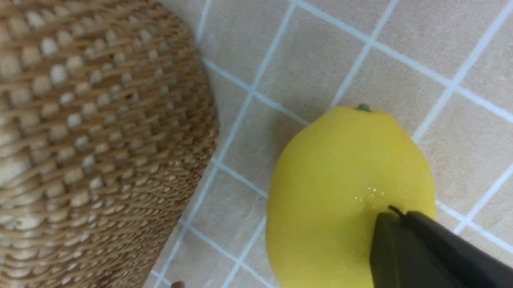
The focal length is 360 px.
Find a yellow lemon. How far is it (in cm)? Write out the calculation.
Pixel: (353, 170)
Endpoints: (269, 196), (434, 196)
Apparent span = 434 − 269 = 165 px
Physical span ≈ 5.3 cm
Distance from the camera = focal length × physical span ÷ apparent span = 360 × 5.3 ÷ 165 = 11.6 cm
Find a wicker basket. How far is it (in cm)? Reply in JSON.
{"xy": [109, 120], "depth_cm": 11.6}
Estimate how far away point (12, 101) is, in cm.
9.0
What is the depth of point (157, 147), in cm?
13.5
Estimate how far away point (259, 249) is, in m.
0.204
